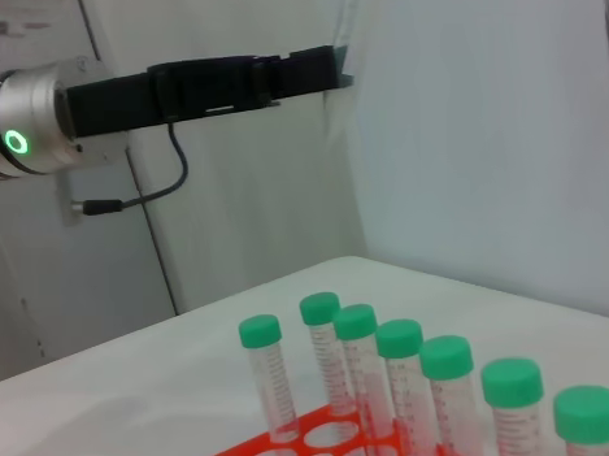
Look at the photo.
Find the real distance, not the image one, between the spot at column 325, row 330 and the spot at column 549, row 451. Report lengths in inches. Just the number. 6.3
The spot at column 595, row 313 and the spot at column 131, row 317: which one is nearer to the camera? spot at column 595, row 313
distance from camera to the spot at column 281, row 118 in inches? Just the number. 52.4
Please tell me the depth of the spot at column 325, row 330 as seen from the camera. Report lengths in inches. Just the number. 16.5
The spot at column 5, row 229 or the spot at column 608, row 44, farther from camera? spot at column 5, row 229
Between the spot at column 5, row 229 and the spot at column 608, row 44, how far is it in inches? Just the number. 66.8
Could you tell me how far apart the spot at column 595, row 313 and the spot at column 281, row 118 really are in inches? Just the number. 30.9
